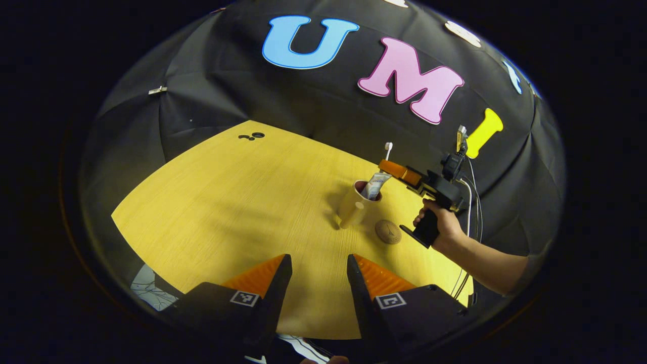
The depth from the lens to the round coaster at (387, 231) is 406 mm.
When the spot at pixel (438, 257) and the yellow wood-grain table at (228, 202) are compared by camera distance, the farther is the spot at pixel (438, 257).
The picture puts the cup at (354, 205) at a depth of 310 mm.
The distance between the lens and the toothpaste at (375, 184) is 326 mm.
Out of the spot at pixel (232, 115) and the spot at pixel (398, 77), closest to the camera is the spot at pixel (398, 77).
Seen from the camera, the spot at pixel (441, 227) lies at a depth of 236 mm.
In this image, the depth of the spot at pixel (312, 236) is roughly 329 mm.
